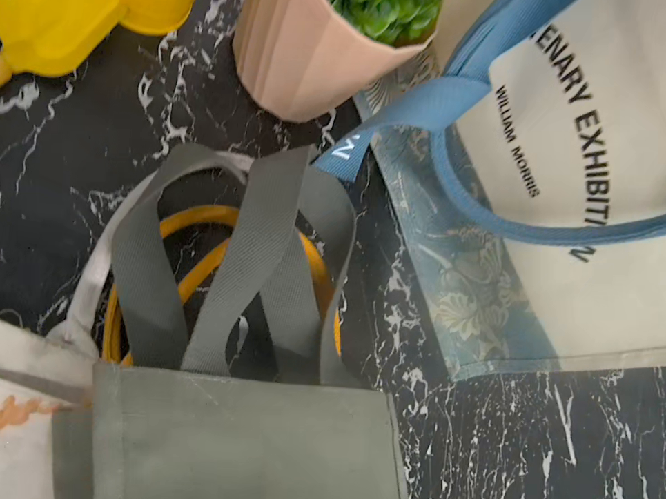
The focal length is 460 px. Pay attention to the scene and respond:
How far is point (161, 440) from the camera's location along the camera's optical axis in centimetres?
19.8

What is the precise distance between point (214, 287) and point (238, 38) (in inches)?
9.53

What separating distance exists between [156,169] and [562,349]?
0.343m

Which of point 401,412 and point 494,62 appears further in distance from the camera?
point 401,412

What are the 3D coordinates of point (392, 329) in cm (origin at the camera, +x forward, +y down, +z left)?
(44.6, 7.1, -5.0)

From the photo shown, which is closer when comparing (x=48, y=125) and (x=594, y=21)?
(x=48, y=125)

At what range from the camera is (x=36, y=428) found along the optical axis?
223 mm

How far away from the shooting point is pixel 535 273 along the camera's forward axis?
0.400 metres

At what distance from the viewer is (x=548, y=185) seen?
371mm

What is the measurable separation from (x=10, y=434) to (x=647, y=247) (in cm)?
39.6

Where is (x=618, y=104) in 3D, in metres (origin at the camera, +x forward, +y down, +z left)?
(0.331, -0.078, -0.162)

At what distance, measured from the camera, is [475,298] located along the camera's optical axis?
46.3cm

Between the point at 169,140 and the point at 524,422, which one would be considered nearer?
the point at 169,140

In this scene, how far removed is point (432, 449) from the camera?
1.441 ft

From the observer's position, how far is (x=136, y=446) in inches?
7.47

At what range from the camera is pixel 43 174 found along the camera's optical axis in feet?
0.946

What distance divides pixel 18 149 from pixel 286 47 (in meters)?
0.201

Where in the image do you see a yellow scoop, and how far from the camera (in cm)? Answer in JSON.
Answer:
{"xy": [48, 18], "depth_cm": 30.3}
